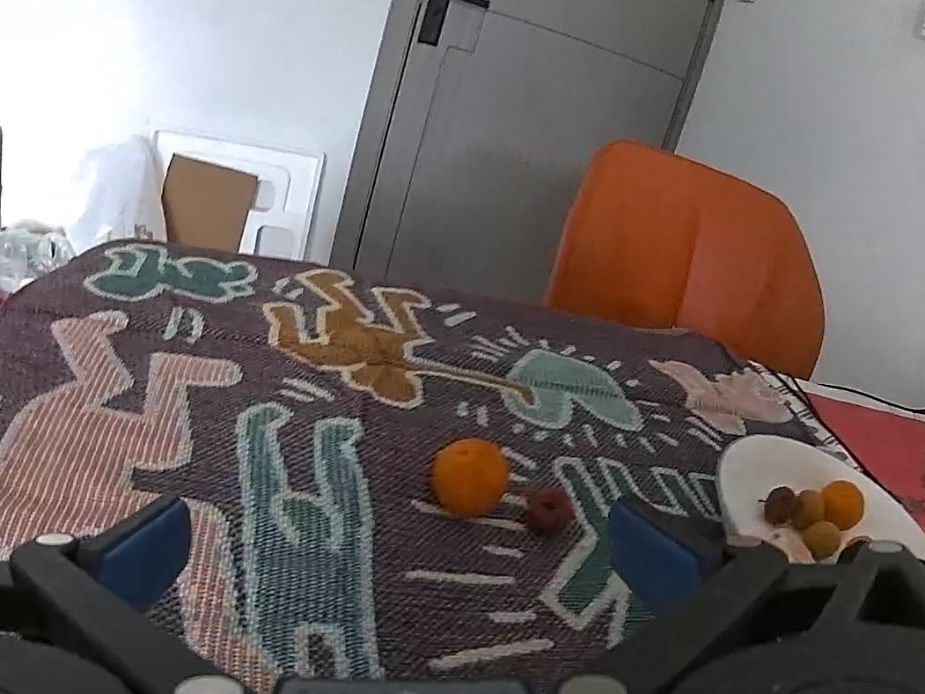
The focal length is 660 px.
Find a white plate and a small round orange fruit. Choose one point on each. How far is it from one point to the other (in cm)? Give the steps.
White plate: pixel (759, 463), depth ≈ 40.5 cm
Small round orange fruit: pixel (470, 471), depth ≈ 32.9 cm
Offset across the image ≈ 21.5 cm
Depth offset = 40.5 − 32.9 = 7.6 cm
Distance = √(offset across the image² + depth offset²) = √(21.5² + 7.6²) = 22.8 cm
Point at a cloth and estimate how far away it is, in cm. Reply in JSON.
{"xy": [294, 399], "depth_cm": 38.4}
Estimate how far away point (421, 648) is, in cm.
25.7
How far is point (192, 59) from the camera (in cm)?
150.9
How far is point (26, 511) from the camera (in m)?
0.251
